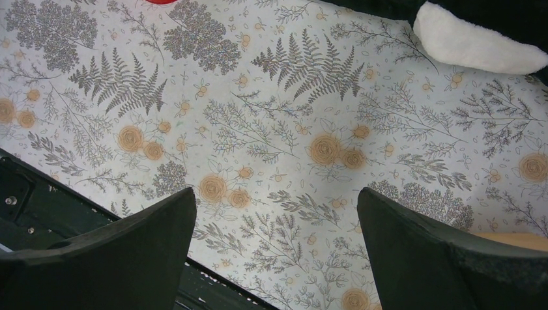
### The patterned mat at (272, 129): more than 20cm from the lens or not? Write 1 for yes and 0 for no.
1

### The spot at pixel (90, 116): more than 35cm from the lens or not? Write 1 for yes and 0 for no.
1

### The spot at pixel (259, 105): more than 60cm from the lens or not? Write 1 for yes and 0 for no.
0

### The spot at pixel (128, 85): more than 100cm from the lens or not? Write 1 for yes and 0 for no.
0

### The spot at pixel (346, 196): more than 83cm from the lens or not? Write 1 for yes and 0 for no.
0

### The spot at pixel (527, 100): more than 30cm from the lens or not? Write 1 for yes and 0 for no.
1

